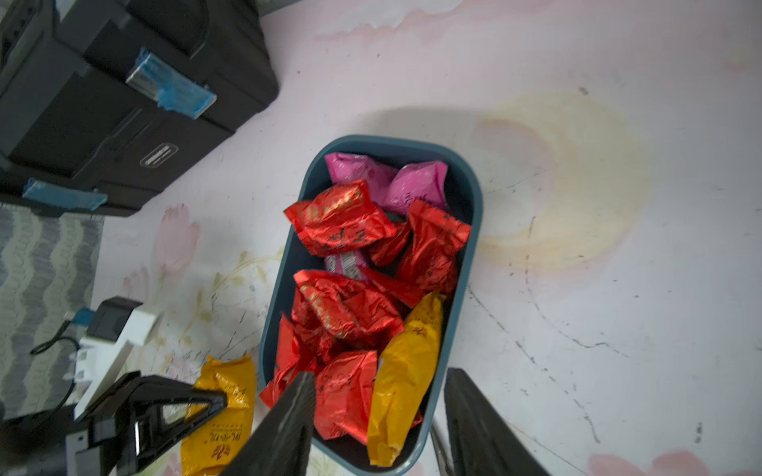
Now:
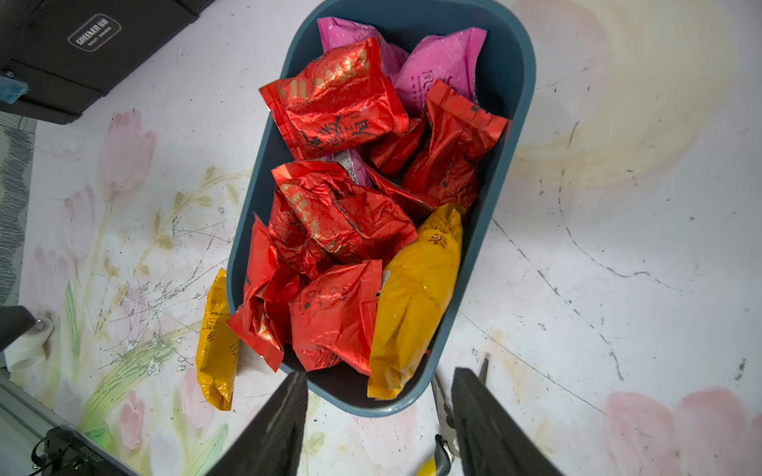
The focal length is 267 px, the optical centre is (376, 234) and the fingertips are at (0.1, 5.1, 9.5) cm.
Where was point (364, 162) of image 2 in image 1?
[365, 258]
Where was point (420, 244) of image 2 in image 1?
[406, 335]
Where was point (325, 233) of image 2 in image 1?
[334, 324]
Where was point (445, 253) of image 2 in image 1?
[426, 341]
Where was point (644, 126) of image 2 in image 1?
[587, 220]
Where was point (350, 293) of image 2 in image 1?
[353, 379]
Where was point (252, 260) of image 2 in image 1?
[279, 350]
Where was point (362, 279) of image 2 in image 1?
[362, 366]
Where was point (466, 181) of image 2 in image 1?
[446, 270]
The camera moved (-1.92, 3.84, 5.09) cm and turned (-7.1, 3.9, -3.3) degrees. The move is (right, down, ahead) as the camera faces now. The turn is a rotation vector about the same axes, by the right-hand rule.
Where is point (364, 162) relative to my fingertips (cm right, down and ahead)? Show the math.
In image 1: (365, 258)
Lens distortion: small, but non-square pixels can throw off triangulation
Depth ≈ 19.5 cm
Right of the camera ≈ -0.9 cm
Down from the camera ≈ -4.9 cm
Offset = (right, down, depth) - fingertips = (-0.9, -4.9, 19.5) - (0.1, 5.1, 9.5) = (-1.0, -10.0, 10.0) cm
If I closed now, would that point be between the fingertips? no
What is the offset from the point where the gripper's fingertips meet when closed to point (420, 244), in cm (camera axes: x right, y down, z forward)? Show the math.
In image 1: (406, 335)
Lens distortion: small, but non-square pixels can throw off triangulation
Depth ≈ 14.6 cm
Right of the camera = (x - centre x) × depth / focal length = (420 - 376) × 14.6 / 267 = 2.4 cm
Down from the camera = (y - centre y) × depth / focal length = (244 - 234) × 14.6 / 267 = 0.5 cm
Offset = (right, down, depth) - fingertips = (2.4, 0.5, 14.6) - (0.1, 5.1, 9.5) = (2.3, -4.6, 5.1) cm
If I closed now, would that point be between the fingertips? no
